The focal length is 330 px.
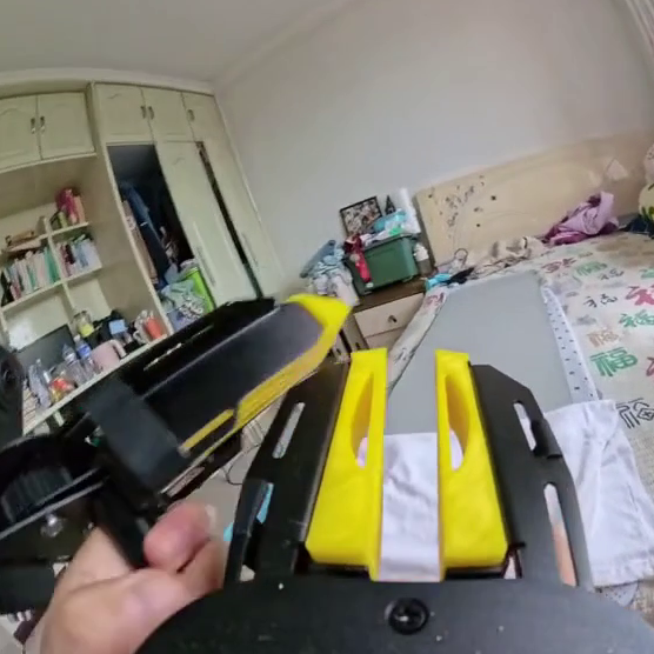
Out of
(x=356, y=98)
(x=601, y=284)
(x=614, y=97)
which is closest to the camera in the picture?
(x=601, y=284)

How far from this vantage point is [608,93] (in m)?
1.824

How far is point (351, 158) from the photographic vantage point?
3.300 meters

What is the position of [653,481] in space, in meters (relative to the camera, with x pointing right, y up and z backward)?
(0.520, -0.249, -0.320)

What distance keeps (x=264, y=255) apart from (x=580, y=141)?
350.9cm

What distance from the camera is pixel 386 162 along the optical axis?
3.133 metres

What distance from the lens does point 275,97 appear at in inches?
136.78

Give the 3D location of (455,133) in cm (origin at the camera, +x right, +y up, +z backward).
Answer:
(109.7, 186.6, -270.9)

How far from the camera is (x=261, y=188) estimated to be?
12.961ft

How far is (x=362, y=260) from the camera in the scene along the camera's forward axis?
3.072 meters

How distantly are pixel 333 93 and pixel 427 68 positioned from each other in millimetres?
1014

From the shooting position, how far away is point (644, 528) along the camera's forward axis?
25.9 centimetres

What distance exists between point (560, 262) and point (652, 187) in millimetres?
895

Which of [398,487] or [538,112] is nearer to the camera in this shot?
[398,487]

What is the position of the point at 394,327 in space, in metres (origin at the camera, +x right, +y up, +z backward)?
(0.570, 0.001, -2.801)

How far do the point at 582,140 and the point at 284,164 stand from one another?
311.3 cm

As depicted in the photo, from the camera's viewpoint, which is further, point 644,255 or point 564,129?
point 564,129

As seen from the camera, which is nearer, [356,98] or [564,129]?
[564,129]

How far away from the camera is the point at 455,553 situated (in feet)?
0.169

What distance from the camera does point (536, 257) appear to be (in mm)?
2143

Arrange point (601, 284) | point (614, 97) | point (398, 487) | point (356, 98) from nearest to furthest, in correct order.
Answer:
point (398, 487) → point (601, 284) → point (614, 97) → point (356, 98)

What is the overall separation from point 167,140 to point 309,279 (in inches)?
86.58

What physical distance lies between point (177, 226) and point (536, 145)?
3538 millimetres
